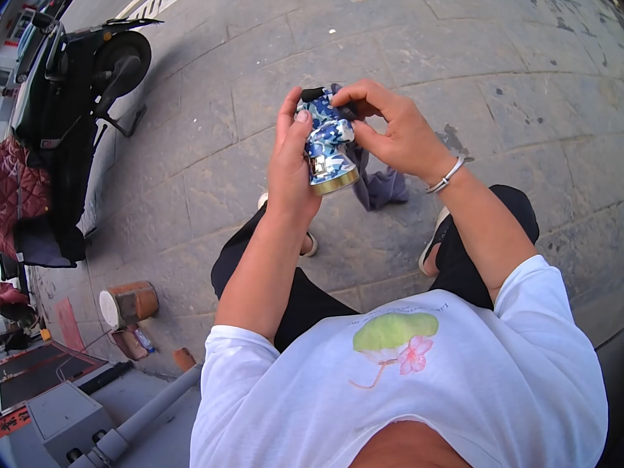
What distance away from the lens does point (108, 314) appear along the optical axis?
791 mm

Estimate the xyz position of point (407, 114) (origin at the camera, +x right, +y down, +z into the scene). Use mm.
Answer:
(86, -110, 206)

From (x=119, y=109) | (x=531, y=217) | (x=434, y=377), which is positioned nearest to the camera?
(x=434, y=377)

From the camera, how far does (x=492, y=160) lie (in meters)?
0.655

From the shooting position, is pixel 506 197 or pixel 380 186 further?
pixel 380 186

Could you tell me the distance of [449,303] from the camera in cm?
31.5

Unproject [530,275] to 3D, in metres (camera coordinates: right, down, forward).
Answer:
(0.252, 0.049, 0.216)

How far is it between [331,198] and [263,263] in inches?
21.09

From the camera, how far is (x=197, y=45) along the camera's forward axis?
0.959 meters

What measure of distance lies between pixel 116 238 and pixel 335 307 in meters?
1.295

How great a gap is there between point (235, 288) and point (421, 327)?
0.230 meters

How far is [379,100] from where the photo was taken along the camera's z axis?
0.208 m

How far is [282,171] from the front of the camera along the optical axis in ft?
0.799

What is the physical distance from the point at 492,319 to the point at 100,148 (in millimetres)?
1959

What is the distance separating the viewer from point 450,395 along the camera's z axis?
6.45 inches

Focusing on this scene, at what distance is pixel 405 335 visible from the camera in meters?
0.269

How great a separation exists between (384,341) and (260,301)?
0.515 ft

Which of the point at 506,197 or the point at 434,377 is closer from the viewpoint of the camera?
the point at 434,377

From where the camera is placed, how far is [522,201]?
312 millimetres

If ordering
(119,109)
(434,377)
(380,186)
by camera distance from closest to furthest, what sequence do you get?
(434,377) → (380,186) → (119,109)

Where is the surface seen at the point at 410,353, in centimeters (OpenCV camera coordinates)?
(10.5, 12.9, 24.2)

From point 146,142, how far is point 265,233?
1.173m
